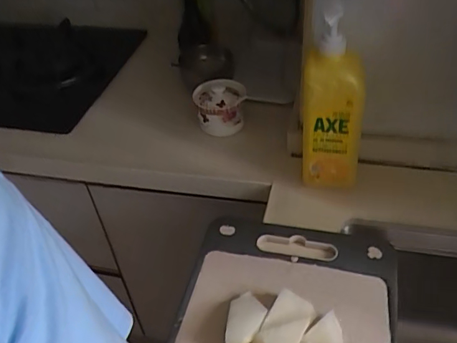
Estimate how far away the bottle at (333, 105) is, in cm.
66.6
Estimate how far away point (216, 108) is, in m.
0.82
